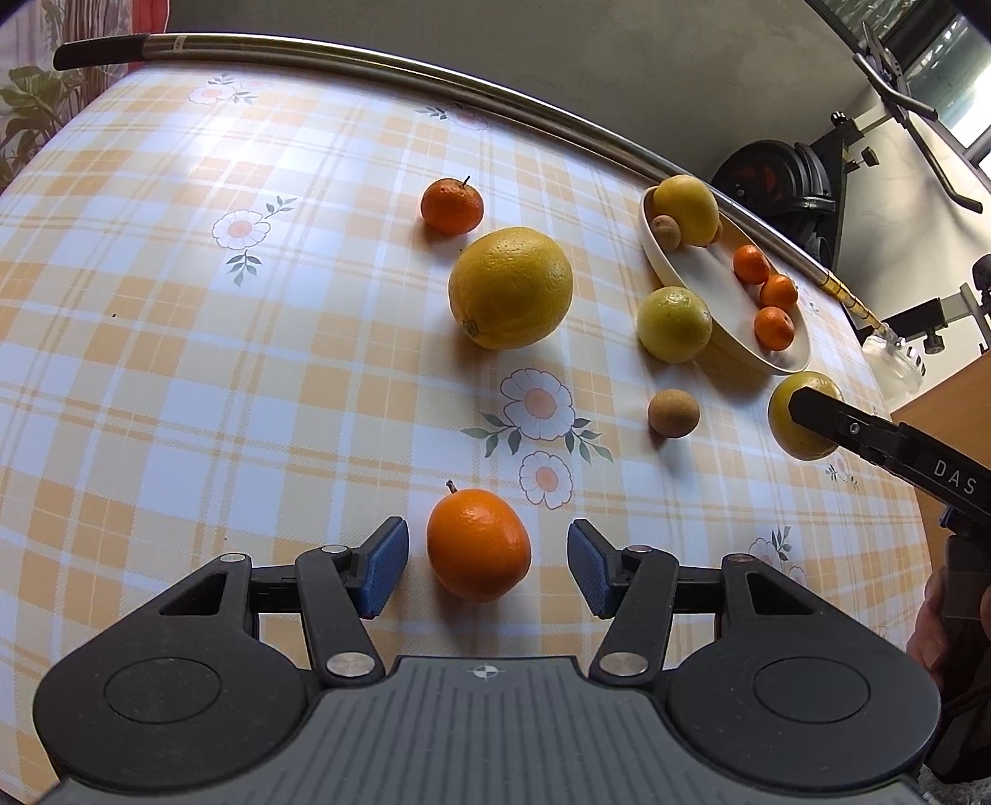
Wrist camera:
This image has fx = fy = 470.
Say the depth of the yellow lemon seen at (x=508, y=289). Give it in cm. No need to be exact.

19 cm

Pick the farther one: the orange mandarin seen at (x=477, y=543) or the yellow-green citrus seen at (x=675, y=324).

the yellow-green citrus

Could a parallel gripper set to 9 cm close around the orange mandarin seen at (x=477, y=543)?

yes

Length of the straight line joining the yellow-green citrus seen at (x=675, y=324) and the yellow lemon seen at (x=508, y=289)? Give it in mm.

115 mm

